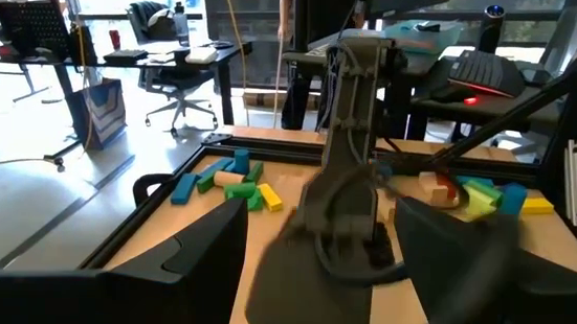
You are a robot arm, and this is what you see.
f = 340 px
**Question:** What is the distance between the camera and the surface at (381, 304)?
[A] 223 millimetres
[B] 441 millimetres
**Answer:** B

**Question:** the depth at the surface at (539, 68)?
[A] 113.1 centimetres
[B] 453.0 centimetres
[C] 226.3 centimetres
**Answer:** A

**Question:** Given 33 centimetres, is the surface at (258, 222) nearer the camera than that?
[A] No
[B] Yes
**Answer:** A

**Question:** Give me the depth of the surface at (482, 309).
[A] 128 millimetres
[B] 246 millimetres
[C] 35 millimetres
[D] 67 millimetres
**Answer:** D

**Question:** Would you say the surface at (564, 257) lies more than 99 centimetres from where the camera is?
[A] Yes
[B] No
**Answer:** B

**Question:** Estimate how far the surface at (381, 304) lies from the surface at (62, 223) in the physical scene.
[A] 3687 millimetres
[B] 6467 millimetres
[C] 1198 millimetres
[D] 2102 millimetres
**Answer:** D

